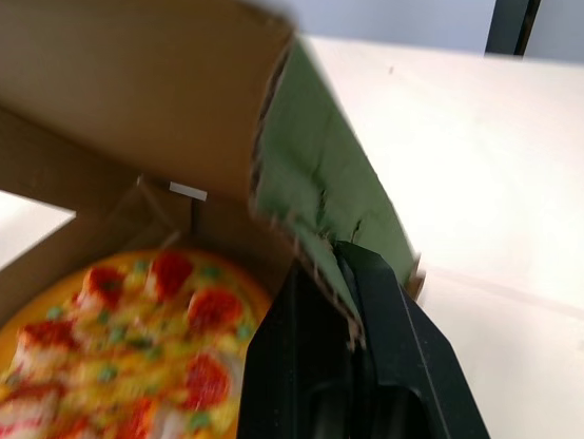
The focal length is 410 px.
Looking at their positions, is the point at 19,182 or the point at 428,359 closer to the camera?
the point at 428,359

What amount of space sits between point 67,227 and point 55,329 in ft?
0.223

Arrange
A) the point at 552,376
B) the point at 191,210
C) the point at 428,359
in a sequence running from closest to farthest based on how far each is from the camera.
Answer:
the point at 428,359 < the point at 552,376 < the point at 191,210

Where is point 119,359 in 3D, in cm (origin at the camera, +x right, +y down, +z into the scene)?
(-9.5, 7.7, 22.7)

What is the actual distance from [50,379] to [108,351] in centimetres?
3.0

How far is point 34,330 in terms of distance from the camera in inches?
9.41

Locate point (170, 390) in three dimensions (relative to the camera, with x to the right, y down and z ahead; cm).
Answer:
(-6.1, 8.6, 20.8)

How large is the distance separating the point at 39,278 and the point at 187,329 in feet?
0.368

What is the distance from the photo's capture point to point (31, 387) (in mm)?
216

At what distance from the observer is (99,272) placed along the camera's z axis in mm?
264

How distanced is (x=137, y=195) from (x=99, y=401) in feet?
0.462

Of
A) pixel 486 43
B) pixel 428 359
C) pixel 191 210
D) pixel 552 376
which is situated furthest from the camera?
pixel 486 43

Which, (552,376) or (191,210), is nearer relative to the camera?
(552,376)

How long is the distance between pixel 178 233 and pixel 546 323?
0.255 metres

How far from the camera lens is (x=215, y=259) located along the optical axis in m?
0.275

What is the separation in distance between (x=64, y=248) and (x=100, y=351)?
0.083m

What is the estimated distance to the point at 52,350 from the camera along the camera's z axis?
23.1 centimetres

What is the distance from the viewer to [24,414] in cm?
20.5

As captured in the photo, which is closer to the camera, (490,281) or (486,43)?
(490,281)

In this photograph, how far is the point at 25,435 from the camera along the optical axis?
0.652 ft

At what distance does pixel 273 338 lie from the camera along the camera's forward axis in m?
0.066

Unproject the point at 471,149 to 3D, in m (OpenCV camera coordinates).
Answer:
(0.170, -0.066, 0.384)

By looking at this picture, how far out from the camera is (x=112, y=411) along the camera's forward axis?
20.3 centimetres
